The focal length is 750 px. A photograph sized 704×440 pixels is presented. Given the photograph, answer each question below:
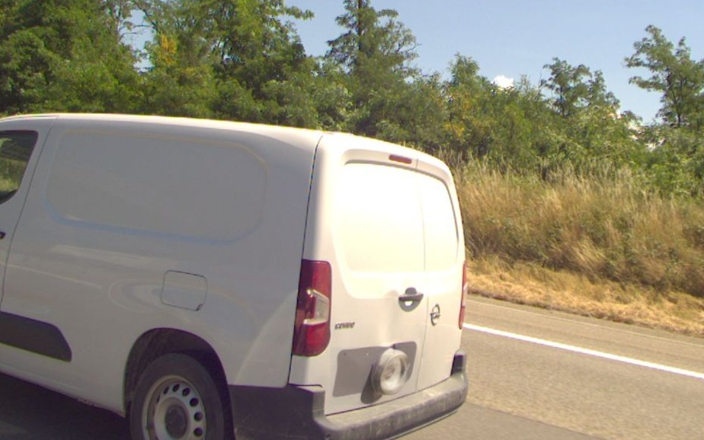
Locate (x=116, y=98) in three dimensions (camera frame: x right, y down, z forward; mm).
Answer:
(-10685, -5309, 34753)

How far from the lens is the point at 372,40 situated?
34623mm

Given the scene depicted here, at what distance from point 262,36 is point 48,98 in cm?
1075

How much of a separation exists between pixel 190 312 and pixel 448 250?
53.2 inches

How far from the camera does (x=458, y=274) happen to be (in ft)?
9.79

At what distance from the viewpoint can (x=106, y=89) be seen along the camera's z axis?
35.2 meters

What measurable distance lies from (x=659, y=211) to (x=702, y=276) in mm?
2161

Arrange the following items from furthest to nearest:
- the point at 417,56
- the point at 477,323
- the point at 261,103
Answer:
the point at 417,56, the point at 261,103, the point at 477,323

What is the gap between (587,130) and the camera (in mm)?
21944

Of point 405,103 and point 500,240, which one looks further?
point 405,103

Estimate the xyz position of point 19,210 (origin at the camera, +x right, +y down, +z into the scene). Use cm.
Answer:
(-196, -5, 457)

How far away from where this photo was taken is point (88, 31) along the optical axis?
43.4m

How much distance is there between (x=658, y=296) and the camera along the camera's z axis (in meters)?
14.3

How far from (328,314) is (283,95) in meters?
25.4

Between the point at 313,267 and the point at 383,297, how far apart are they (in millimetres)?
396

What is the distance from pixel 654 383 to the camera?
26.4 ft

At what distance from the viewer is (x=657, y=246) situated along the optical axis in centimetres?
1523

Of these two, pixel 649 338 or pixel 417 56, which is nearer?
pixel 649 338

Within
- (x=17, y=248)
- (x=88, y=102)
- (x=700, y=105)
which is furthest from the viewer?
(x=700, y=105)

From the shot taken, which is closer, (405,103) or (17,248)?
(17,248)

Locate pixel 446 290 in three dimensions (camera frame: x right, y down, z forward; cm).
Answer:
(38, 27, 299)

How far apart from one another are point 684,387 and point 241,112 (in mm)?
23490

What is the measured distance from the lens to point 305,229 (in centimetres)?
341
